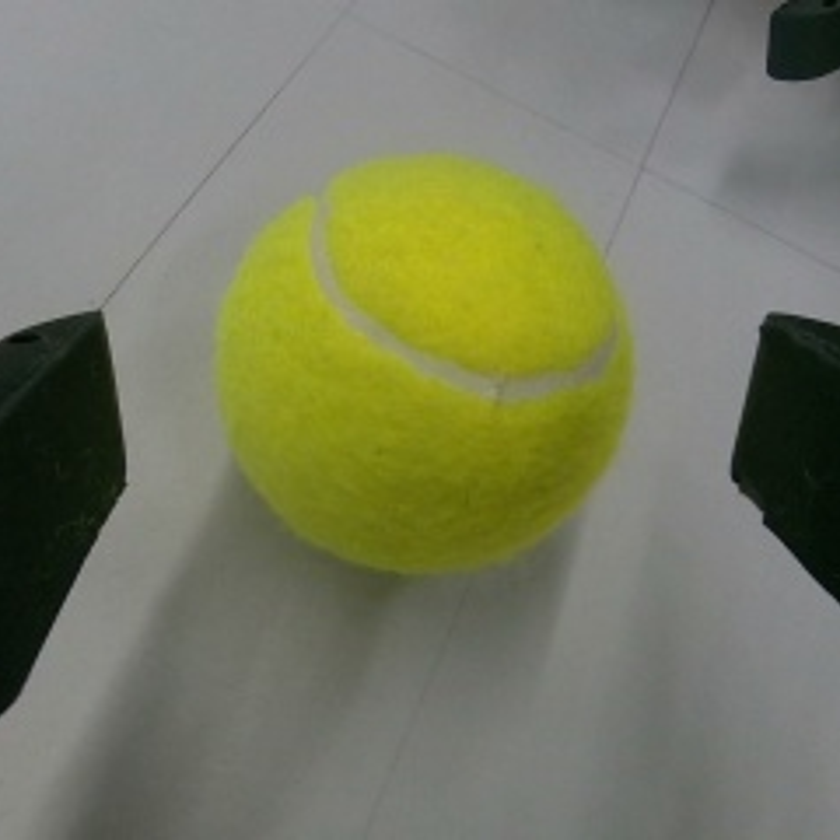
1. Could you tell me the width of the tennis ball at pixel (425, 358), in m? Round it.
The tennis ball at pixel (425, 358): about 0.06 metres.
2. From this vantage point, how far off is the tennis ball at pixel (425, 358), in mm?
96 millimetres from the camera.
